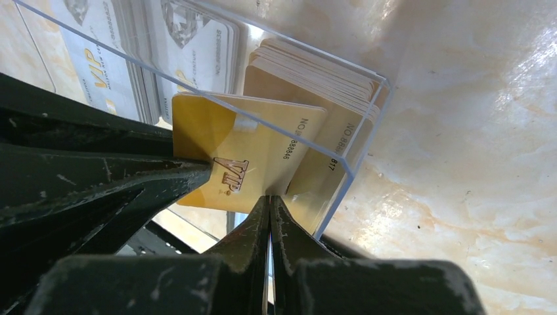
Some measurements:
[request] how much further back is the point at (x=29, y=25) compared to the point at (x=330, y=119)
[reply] 13.0 centimetres.
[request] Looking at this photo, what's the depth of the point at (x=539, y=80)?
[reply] 9.7 centimetres.
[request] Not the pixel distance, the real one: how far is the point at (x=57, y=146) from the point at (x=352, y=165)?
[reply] 10.6 centimetres.
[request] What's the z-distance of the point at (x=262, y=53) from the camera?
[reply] 12.0 centimetres.
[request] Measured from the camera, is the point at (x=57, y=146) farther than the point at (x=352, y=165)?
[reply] No.
